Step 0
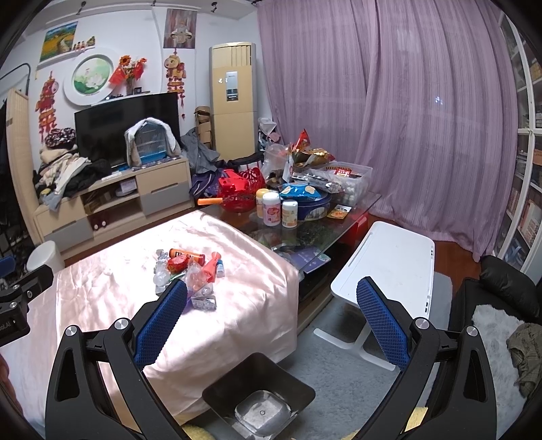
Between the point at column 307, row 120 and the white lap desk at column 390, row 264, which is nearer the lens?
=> the white lap desk at column 390, row 264
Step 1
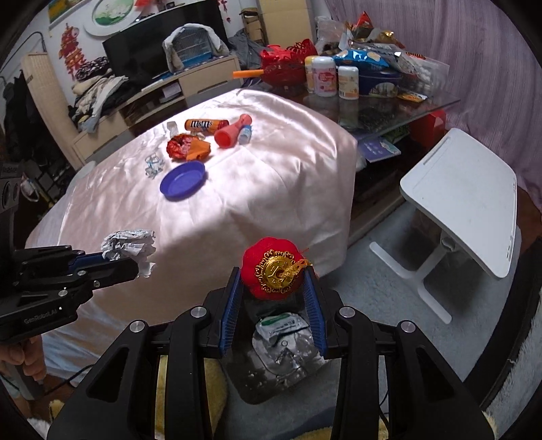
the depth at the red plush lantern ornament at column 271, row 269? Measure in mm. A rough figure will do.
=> approx. 105 millimeters
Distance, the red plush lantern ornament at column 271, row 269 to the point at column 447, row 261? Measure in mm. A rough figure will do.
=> approx. 686 millimeters
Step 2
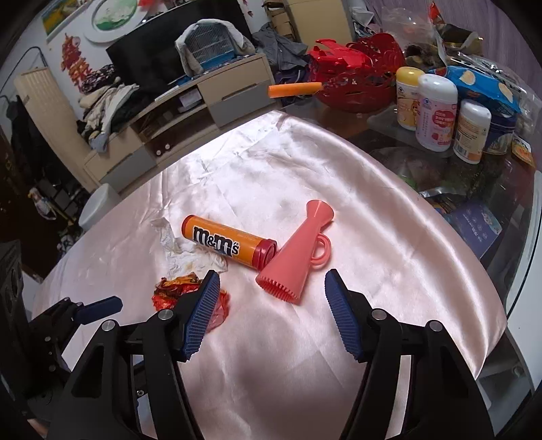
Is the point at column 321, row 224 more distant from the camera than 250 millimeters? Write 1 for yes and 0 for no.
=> 0
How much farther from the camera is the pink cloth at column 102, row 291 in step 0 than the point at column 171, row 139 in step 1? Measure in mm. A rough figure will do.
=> 57 millimeters
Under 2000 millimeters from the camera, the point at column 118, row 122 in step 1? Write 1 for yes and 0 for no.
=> 1
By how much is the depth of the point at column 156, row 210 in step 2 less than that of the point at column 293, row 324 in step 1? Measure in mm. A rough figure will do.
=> 147 millimeters
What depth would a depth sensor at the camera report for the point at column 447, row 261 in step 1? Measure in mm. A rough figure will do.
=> approx. 479 millimeters
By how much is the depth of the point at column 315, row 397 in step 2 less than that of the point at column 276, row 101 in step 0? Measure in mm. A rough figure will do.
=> 1914 millimeters
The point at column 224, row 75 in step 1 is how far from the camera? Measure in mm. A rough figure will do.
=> approx. 1313 millimeters
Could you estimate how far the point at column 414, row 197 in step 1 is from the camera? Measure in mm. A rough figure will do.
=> approx. 357 millimeters
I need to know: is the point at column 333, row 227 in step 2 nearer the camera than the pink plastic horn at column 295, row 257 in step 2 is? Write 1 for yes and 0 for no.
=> 0
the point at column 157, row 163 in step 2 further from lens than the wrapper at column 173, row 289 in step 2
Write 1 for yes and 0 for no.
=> 1
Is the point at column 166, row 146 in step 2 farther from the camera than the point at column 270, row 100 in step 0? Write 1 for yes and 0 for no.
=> 0
